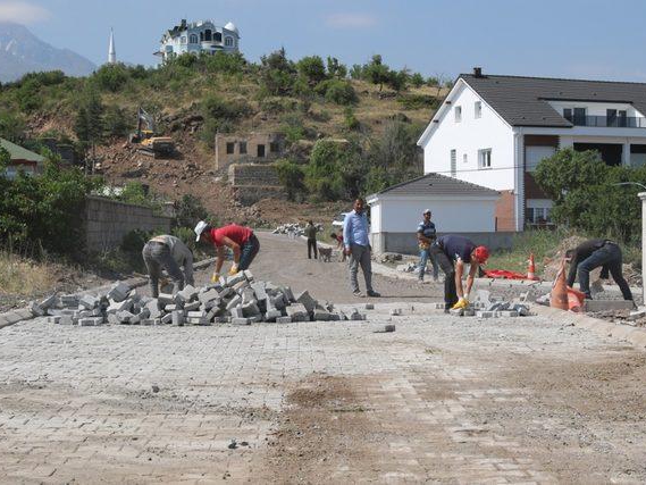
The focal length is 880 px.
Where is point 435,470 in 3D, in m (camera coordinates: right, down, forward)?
(0.67, 1.37, 5.25)

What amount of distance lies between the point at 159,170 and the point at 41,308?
198 feet

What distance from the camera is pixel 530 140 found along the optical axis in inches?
1814

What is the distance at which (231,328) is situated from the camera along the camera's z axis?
42.1 feet

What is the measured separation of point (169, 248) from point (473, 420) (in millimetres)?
9149

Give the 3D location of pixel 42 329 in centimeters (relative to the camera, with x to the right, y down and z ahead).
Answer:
(-400, 125, 1253)

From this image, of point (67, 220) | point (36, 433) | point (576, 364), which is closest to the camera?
point (36, 433)

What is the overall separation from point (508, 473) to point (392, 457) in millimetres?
756

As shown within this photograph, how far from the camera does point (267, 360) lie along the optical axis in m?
9.51

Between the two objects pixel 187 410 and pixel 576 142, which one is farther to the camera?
pixel 576 142

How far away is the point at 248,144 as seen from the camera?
75.3 m

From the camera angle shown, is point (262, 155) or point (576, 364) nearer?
point (576, 364)

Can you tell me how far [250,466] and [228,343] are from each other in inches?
225

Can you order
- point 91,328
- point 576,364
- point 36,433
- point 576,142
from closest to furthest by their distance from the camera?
point 36,433 → point 576,364 → point 91,328 → point 576,142

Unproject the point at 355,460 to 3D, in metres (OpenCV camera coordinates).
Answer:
(0.21, 1.36, 5.47)

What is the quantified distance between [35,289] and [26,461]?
521 inches

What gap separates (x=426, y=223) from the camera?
21907 mm

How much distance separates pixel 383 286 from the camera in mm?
22077

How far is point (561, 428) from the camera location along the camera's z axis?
6.24 meters

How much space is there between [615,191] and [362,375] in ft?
101

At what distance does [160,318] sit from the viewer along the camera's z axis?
13360 millimetres

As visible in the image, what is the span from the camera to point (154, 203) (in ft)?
126

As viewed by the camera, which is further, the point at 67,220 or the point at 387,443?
the point at 67,220
